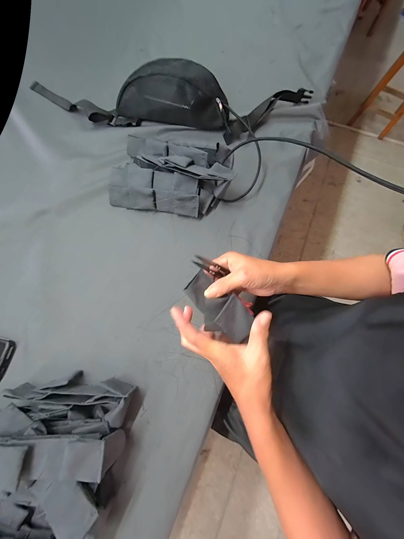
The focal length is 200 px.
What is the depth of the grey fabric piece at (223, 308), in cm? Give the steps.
Opposite edges: (185, 287), (249, 334)
Actual span ≈ 10.3 cm
Span in pixels = √((249 - 185)² + (334 - 287)²) = 79 px
Distance = focal length × actual span / span in pixels = 200 × 10.3 / 79 = 26.1 cm
